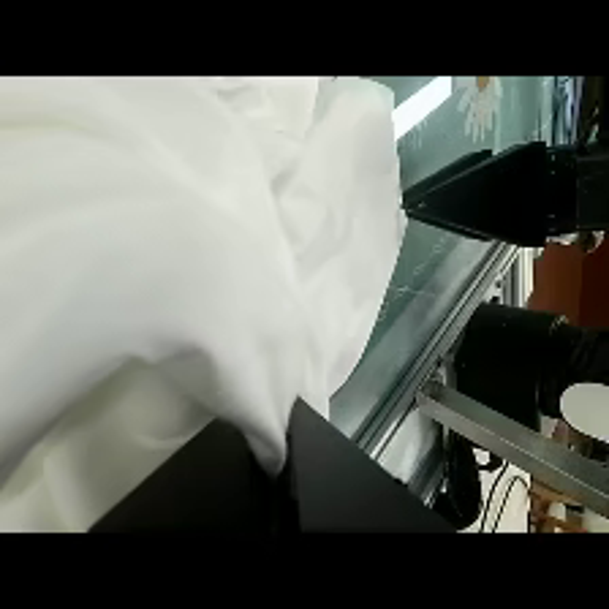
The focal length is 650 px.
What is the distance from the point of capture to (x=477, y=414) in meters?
0.506

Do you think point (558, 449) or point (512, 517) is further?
point (512, 517)

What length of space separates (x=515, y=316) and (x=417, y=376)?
0.410 feet

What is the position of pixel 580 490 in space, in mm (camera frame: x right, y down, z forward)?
(193, 114, 424)

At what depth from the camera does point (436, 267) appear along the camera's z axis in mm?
533

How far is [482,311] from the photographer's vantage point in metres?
0.611

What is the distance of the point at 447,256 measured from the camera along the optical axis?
550mm

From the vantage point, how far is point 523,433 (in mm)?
479

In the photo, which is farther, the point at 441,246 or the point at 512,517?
the point at 512,517

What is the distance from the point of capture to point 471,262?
60.4 centimetres

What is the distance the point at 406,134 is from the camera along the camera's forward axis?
1.486ft

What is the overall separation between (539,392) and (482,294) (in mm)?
127

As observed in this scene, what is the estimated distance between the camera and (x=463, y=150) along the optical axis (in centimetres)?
54.2

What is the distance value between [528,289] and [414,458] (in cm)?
32.2

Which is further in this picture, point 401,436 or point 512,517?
point 512,517

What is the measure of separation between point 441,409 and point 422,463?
0.248 ft

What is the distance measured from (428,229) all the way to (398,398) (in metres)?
0.133

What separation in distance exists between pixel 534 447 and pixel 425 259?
0.161 meters

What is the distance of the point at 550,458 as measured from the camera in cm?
44.9

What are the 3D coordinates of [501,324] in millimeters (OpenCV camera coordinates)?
(194, 9, 582)

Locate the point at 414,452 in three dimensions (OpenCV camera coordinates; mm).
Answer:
(110, 116, 551)
